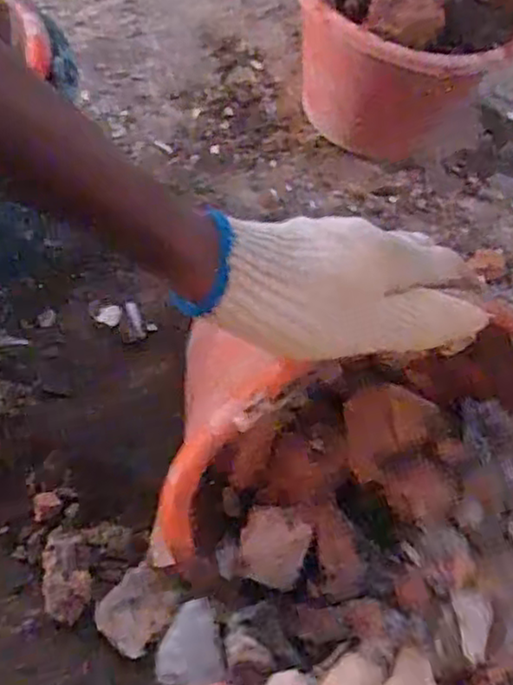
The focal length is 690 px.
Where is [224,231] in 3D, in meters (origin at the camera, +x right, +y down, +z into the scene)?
(-0.015, -0.054, 0.335)

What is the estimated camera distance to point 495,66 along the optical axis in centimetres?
58.8

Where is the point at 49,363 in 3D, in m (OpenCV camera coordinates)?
(-0.177, 0.018, 0.591)

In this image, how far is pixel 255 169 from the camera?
0.723 metres

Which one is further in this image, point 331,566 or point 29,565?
point 29,565

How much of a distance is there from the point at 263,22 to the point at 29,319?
47.7 centimetres

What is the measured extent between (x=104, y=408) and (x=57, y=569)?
0.435ft

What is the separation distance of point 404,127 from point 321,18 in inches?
6.41

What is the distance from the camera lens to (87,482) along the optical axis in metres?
0.545

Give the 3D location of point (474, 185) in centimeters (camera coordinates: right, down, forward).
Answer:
(22.2, -16.0, 70.2)

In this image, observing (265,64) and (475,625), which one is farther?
(265,64)

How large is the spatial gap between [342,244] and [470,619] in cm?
20.1

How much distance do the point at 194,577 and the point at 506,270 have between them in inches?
15.55

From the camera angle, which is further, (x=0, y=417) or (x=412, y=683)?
(x=0, y=417)

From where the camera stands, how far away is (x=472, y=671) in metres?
0.442

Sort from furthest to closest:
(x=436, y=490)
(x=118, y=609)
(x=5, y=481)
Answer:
(x=5, y=481)
(x=118, y=609)
(x=436, y=490)

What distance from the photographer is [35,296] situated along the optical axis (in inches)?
24.42

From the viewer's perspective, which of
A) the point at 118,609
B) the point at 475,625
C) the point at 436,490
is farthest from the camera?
the point at 118,609

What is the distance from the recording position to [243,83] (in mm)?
775

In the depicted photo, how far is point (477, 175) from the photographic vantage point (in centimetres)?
70.5

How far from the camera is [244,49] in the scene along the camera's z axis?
0.807m

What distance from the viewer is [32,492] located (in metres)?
0.541

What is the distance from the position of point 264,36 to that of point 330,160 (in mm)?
208
